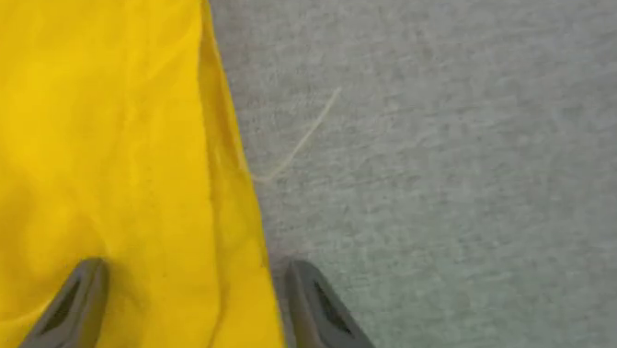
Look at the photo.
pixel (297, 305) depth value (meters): 0.091
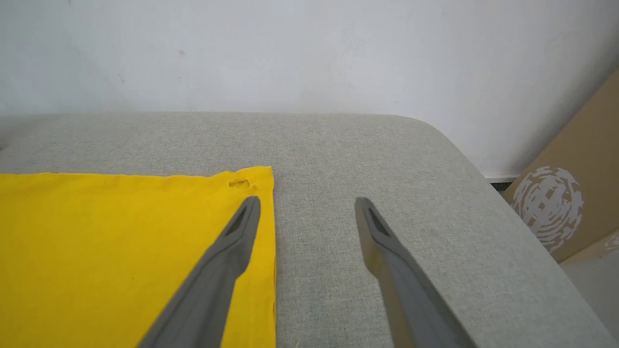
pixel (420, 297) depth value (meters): 0.063
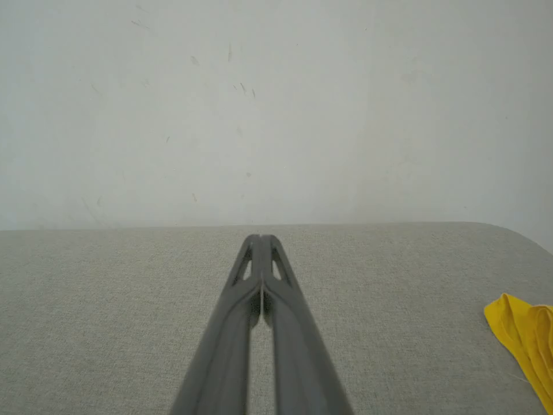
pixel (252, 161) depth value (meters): 0.567
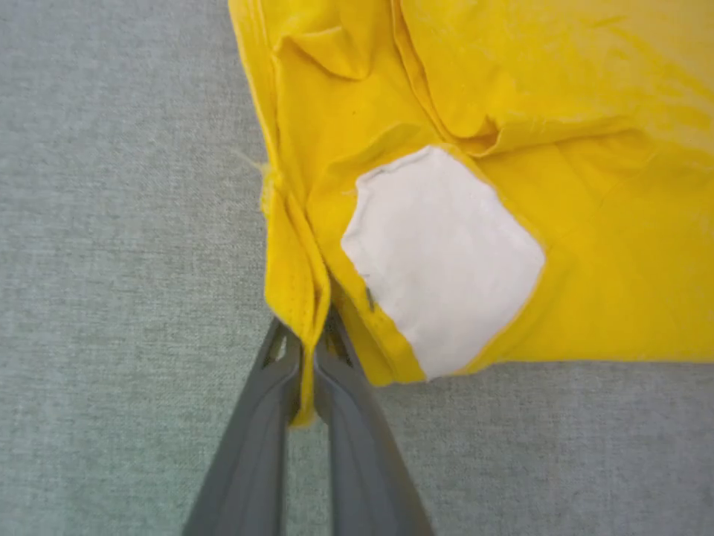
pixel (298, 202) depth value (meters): 0.106
